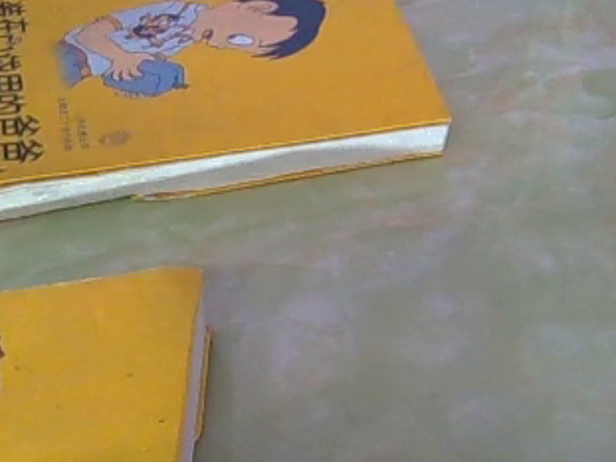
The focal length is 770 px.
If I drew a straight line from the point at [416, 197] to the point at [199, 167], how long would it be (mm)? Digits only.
69
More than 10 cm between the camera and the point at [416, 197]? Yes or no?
yes
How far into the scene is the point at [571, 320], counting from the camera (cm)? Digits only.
20.3
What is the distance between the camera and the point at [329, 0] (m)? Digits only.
0.312
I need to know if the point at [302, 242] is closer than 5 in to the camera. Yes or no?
no
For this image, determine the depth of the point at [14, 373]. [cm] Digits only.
18.4
